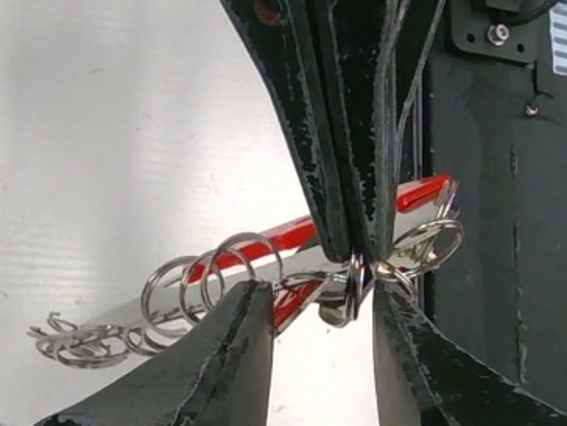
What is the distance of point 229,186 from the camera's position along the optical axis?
0.369m

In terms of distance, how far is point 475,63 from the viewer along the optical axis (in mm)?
436

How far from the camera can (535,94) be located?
0.449 meters

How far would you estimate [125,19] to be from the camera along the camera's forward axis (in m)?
0.361

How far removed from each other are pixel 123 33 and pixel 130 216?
3.78 inches

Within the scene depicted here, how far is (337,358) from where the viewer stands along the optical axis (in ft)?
1.236

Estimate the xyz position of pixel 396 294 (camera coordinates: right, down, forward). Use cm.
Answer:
(2.2, 1.6, 13.0)

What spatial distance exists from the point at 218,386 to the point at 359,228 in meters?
0.053

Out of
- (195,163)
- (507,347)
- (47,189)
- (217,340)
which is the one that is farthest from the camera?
(507,347)

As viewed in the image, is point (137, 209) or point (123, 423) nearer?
point (123, 423)

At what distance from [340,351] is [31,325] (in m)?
0.161

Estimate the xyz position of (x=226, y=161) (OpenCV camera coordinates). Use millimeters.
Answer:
(-30, -28, 370)

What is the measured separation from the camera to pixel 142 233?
0.350 metres

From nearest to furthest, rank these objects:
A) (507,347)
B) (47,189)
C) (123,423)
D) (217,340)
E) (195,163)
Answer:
(123,423)
(217,340)
(47,189)
(195,163)
(507,347)

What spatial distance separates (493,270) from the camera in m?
0.420

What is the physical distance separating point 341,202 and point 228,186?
9.63 inches

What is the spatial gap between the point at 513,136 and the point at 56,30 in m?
0.284

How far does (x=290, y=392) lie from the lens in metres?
0.365

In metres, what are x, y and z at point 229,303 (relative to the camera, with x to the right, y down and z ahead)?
(-0.010, 0.017, 0.127)

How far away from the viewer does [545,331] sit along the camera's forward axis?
42.7cm

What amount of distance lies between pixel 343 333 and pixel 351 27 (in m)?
0.292

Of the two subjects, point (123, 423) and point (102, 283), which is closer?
point (123, 423)

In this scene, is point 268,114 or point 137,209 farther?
point 268,114
